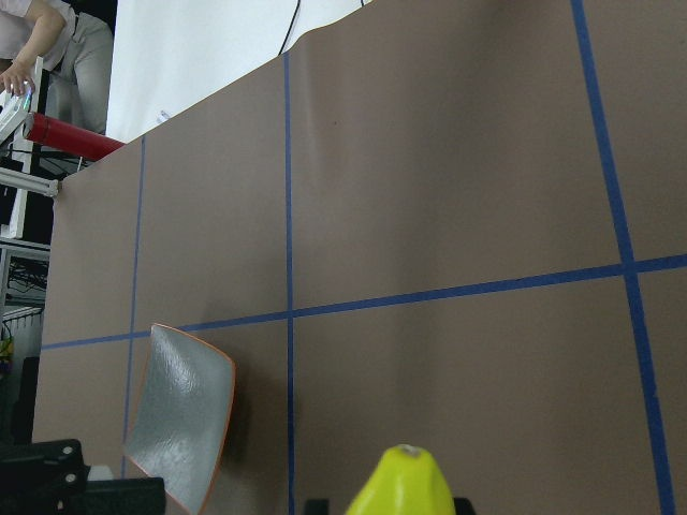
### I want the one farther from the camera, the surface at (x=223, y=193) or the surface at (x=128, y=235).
surface at (x=128, y=235)

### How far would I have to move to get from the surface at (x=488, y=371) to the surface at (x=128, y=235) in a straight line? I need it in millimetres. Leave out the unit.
758

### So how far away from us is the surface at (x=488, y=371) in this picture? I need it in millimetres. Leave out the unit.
480

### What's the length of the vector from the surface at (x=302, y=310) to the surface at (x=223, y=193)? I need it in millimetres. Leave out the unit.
264

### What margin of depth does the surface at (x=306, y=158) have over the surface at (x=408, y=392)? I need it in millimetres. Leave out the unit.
157

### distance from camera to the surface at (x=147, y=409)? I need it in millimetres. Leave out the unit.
727

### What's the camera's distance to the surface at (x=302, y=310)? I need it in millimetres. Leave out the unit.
646

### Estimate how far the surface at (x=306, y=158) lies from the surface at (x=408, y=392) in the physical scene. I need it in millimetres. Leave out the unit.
344

